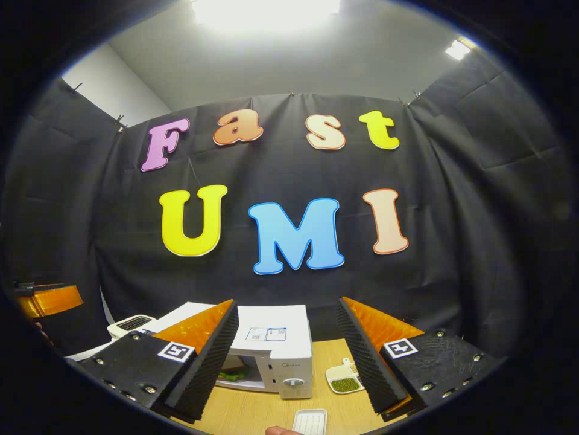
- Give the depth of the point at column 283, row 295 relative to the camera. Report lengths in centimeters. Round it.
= 69
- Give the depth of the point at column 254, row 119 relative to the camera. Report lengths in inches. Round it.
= 32
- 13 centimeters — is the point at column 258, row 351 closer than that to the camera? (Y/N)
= N
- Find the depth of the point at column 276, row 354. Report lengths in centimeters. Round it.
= 28
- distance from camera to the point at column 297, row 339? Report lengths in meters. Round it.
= 0.34
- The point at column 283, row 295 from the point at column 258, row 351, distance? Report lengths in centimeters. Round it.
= 40
